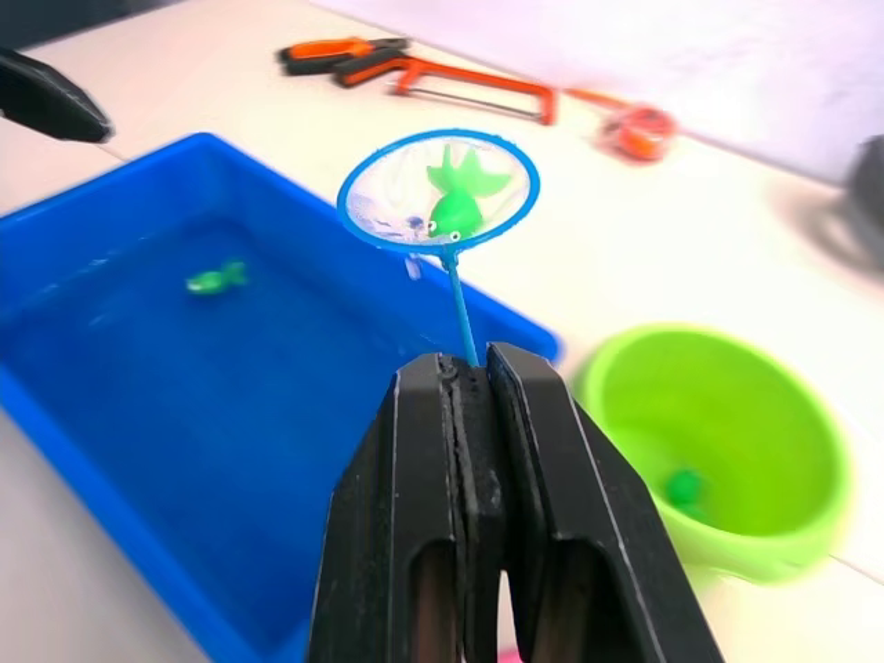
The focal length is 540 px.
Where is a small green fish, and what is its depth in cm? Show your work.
Location: (218, 282)
Edge pixels: (191, 291), (244, 270)
Size in the image = sqrt((244 - 191)^2 + (291 - 270)^2) = 57 px
Actual size: about 3.7 cm
Distance from the camera = focal length * actual size / size in the image = 540 * 3.7 / 57 = 35.1 cm
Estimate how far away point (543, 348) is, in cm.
28.6
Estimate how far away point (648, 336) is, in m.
0.27
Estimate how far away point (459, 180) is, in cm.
19.4
